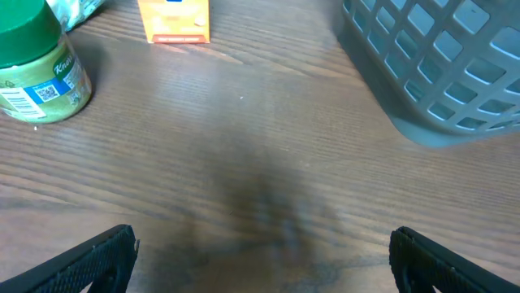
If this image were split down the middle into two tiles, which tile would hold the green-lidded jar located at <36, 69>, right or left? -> Left.
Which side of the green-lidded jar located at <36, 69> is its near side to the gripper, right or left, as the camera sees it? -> Right.
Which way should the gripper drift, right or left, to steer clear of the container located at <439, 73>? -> Left.
